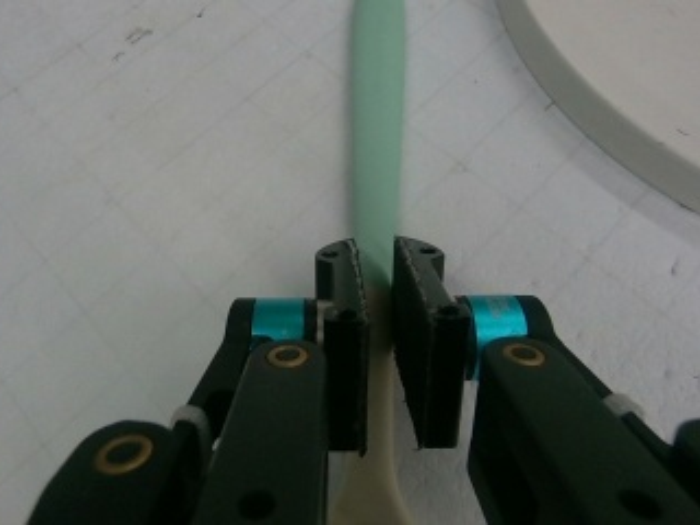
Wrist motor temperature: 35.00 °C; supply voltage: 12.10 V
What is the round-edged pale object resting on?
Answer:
It is resting on a white surface with faint grid lines.
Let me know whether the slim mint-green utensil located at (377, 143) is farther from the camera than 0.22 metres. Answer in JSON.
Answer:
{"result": false}
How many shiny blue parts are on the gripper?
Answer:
There are two shiny blue parts.
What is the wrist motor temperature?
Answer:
The wrist motor temperature is 35.00 °C.
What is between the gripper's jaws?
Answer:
A slim green and cream utensil
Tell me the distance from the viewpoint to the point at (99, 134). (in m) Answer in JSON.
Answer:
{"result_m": 0.129}
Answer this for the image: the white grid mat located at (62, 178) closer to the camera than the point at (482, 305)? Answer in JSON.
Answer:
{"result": false}
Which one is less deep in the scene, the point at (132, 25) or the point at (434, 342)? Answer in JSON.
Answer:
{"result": "point at (434, 342)"}
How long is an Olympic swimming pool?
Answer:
50 metres
